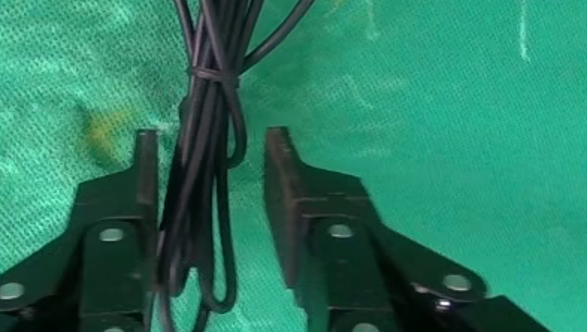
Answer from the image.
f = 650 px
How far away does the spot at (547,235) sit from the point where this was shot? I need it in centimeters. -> 24.9
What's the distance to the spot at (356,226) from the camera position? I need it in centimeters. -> 11.3
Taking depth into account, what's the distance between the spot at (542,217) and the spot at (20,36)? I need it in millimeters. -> 187
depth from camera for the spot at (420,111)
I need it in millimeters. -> 208
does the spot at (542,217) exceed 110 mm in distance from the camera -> Yes.
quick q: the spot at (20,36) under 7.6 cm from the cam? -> No.
